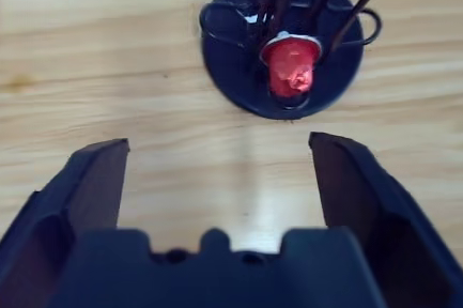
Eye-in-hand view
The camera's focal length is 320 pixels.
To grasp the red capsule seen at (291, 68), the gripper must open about 31 mm.
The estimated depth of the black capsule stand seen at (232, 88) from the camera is 217 mm.
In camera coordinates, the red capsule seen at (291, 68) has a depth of 181 mm.
